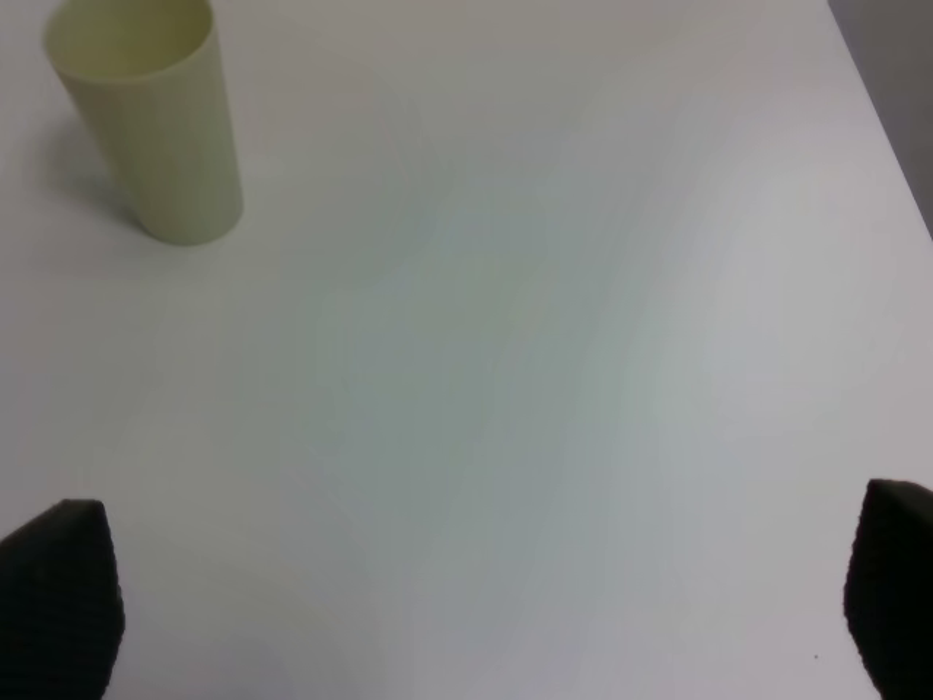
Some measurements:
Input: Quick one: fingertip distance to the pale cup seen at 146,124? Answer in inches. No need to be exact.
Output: 13 inches.
